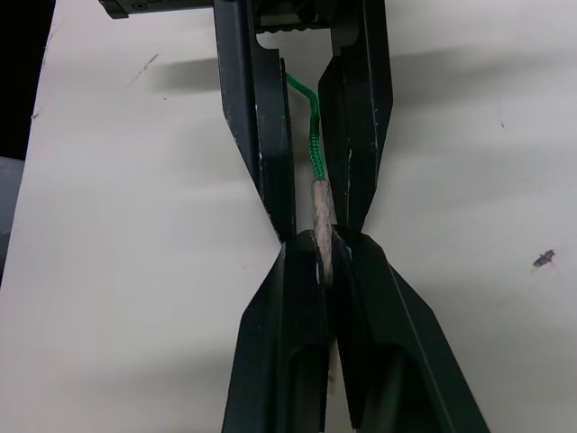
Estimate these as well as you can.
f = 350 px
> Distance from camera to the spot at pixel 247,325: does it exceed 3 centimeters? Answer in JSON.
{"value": true}
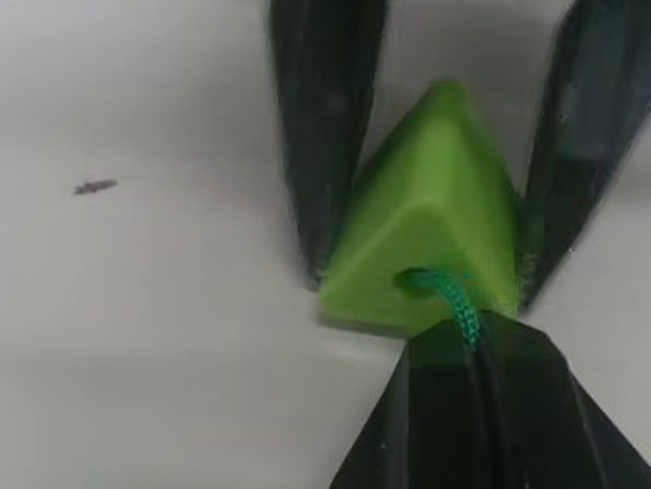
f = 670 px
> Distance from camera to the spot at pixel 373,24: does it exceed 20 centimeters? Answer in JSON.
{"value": false}
